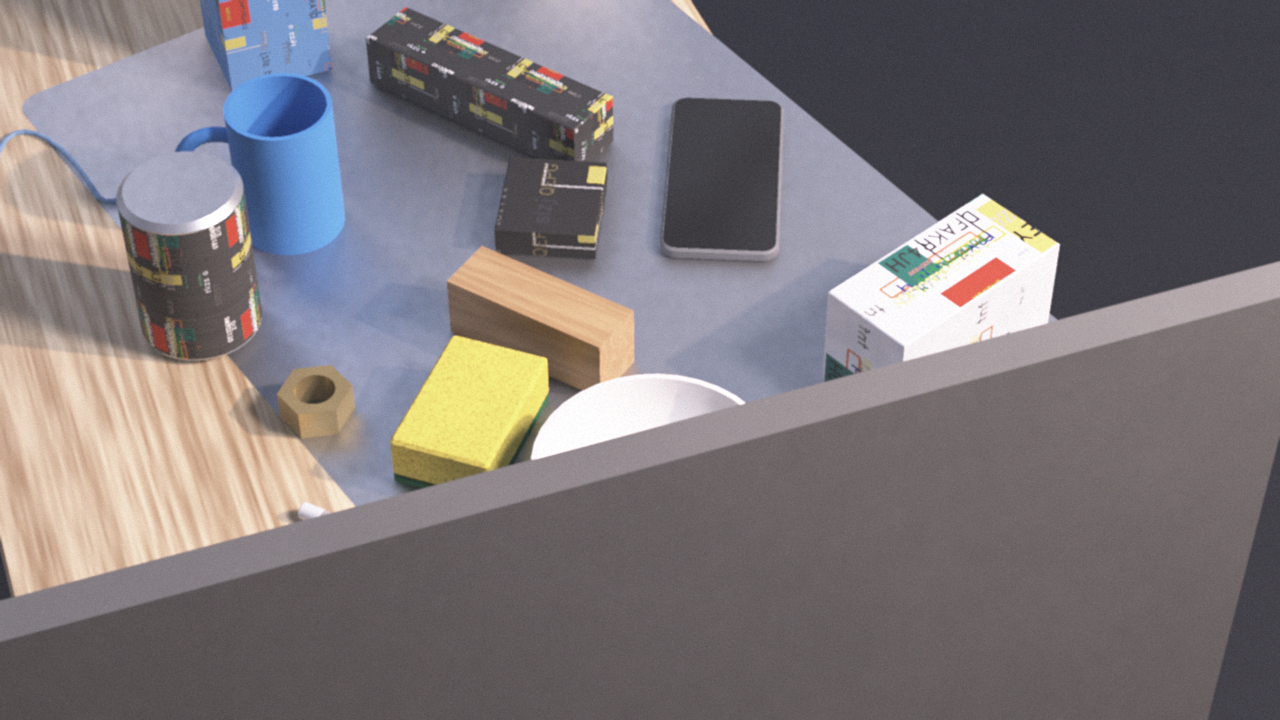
measured distance the spot at pixel [337, 636] to the mug near [285, 166]: 0.59 meters.
the mug near [285, 166]-the spot at pixel [559, 508] closer to camera: The spot at pixel [559, 508].
the box near [942, 291] depth value: 1.44 meters.
the spot at pixel [1036, 210] depth (from camera): 2.58 meters.
the spot at pixel [721, 208] farther than the spot at pixel [584, 539] by: 0.59 meters.
camera range to the spot at pixel [337, 636]: 0.99 meters.
the spot at pixel [497, 398] z-depth: 1.43 meters.
